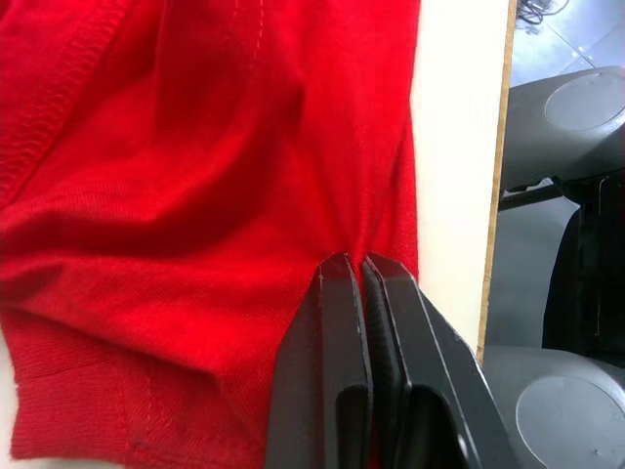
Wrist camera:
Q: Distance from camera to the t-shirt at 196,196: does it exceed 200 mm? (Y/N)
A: N
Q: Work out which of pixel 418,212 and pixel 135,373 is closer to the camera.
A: pixel 135,373
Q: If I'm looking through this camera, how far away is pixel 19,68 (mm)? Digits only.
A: 114
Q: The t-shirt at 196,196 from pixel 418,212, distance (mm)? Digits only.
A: 63
